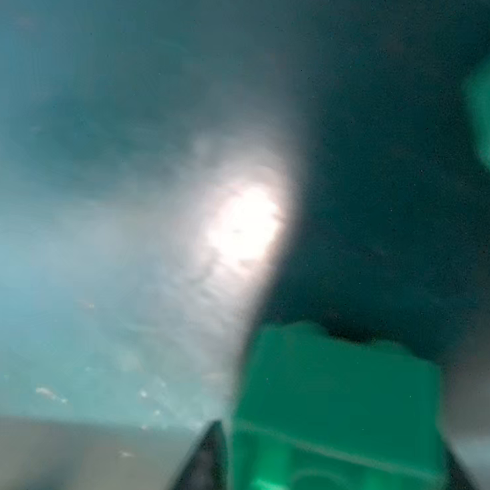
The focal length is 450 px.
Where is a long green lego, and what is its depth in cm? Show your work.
Location: (304, 427)
Edges: (229, 469), (444, 472)
Size in pixels = sqrt((444 - 229)**2 + (472 - 469)**2) = 215 px
Actual size ~ 3.3 cm
Depth = focal length * actual size / size in pixels = 450 * 3.3 / 215 = 6.9 cm
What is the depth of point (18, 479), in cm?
14.1
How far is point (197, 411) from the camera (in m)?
0.105
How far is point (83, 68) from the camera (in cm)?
7.1
